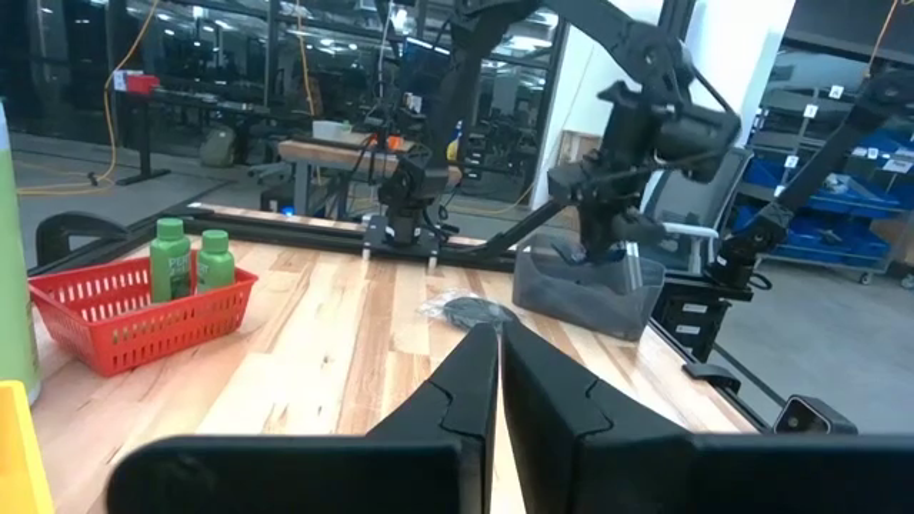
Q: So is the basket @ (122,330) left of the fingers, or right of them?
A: Left.
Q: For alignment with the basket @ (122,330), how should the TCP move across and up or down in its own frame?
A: 28.1 cm to the left, 12.1 cm down.
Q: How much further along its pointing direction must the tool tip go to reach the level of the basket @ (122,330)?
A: Roughly 22.7 cm.
